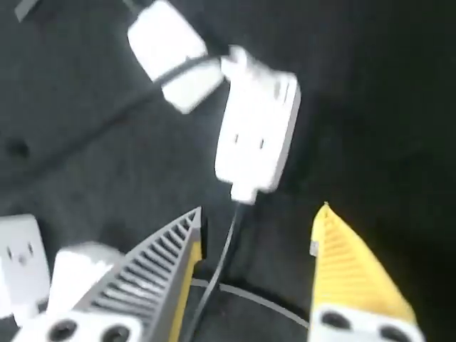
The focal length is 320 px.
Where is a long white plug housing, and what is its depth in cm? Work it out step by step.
Position in the image: (263, 102)
Edges: (222, 124), (293, 128)
Size in the image = √((293 − 222)² + (128 − 124)²) = 71 px
Physical size ≈ 3.1 cm
Depth = focal length × physical size ÷ size in the image = 320 × 3.1 ÷ 71 = 14.0 cm
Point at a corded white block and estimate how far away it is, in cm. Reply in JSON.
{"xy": [81, 263], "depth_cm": 15.5}
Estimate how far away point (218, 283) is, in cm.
16.0
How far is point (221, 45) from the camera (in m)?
0.171
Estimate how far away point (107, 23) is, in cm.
19.5
